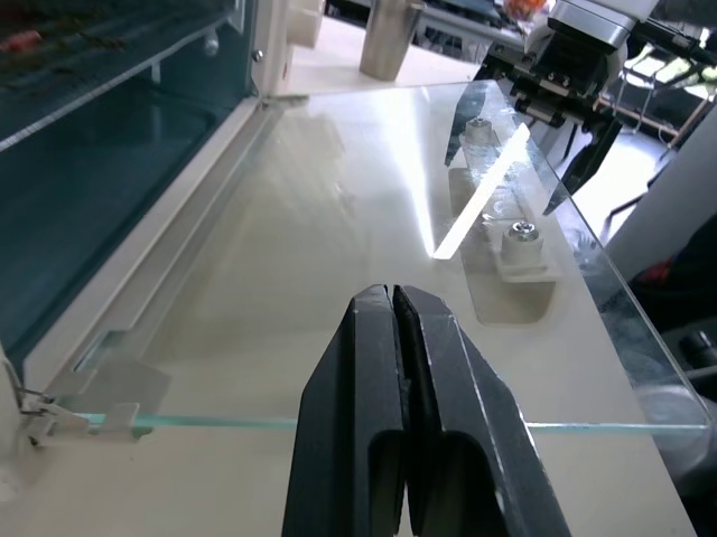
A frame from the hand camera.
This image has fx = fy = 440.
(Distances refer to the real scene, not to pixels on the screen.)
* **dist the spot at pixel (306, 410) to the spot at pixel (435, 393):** 1.9 centimeters
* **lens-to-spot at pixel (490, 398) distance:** 6.3 centimeters
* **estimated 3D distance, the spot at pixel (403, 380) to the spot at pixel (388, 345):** 0.6 centimeters
